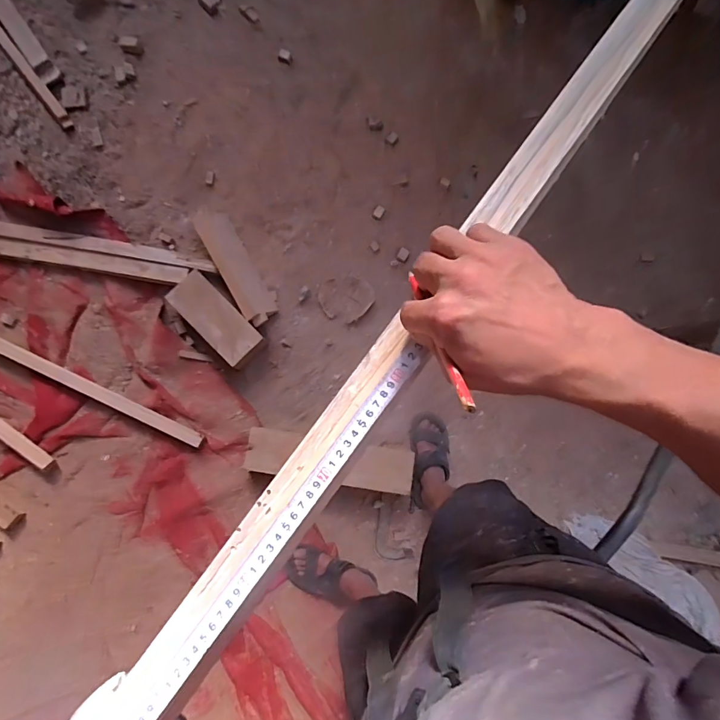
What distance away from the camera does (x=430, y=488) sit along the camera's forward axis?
1.18 meters

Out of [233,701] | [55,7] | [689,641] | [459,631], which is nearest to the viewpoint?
[459,631]

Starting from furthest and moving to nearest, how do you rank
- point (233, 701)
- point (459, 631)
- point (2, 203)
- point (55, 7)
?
point (55, 7) > point (2, 203) > point (233, 701) > point (459, 631)

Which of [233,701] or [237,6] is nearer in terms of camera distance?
[233,701]

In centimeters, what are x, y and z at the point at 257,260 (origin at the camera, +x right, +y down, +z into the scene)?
(-31.0, -29.2, 130.8)

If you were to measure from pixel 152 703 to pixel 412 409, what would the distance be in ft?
3.60

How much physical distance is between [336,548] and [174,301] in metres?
0.83

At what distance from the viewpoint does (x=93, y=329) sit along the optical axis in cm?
126.6

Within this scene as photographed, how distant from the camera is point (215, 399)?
4.207 feet

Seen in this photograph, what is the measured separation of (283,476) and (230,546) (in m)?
0.07

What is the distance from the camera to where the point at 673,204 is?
1489mm

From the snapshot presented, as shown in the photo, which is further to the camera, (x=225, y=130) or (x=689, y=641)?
(x=225, y=130)

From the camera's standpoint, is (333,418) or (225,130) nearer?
(333,418)

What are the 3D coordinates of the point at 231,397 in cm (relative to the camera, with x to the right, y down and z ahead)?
(-37.6, 11.4, 125.1)

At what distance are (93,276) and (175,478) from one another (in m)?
0.65

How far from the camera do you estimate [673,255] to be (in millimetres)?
1392

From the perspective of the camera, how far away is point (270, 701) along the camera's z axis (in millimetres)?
1116

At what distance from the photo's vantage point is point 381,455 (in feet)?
3.90

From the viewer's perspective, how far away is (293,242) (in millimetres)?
1326

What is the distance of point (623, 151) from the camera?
4.452 ft

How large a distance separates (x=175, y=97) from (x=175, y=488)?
1165 mm

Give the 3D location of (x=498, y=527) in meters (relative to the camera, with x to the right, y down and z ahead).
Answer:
(0.204, 0.250, 0.631)

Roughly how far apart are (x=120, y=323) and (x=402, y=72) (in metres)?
1.19
